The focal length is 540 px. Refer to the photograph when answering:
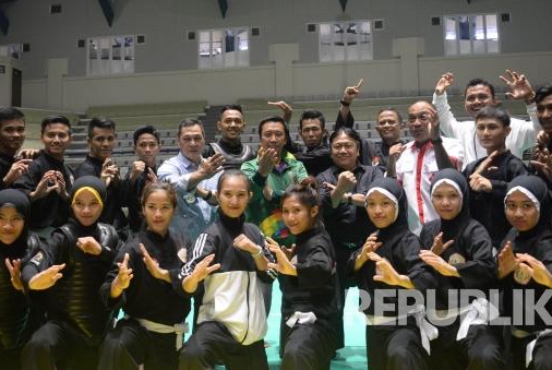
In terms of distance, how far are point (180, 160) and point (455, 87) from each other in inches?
615

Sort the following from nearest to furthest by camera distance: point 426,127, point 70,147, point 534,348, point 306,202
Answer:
point 534,348
point 306,202
point 426,127
point 70,147

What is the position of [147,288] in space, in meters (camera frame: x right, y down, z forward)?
(-0.95, 0.76, 4.05)

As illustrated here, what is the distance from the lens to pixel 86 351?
4.12 metres

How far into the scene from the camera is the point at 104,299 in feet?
12.8

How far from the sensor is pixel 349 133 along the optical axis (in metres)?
5.04

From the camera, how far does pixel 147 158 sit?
5685 mm

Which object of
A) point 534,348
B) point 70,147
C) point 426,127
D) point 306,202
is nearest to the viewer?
point 534,348

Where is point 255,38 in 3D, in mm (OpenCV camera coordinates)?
(-753, -5468, 20051)

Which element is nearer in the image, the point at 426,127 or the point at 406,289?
the point at 406,289

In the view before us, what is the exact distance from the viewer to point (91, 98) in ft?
67.9

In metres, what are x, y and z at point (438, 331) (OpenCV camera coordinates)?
(1.10, 0.99, 3.73)

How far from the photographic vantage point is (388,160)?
507cm

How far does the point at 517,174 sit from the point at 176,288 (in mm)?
2837

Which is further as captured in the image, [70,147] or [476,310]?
[70,147]

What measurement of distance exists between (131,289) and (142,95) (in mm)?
17443

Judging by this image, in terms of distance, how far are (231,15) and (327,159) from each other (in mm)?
15962

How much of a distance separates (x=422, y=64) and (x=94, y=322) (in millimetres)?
17071

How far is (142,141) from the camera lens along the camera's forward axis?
18.3 ft

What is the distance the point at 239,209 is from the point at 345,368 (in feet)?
6.82

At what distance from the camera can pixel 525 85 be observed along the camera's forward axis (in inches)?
209

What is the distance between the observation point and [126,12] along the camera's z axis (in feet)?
67.7

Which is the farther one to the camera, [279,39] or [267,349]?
[279,39]
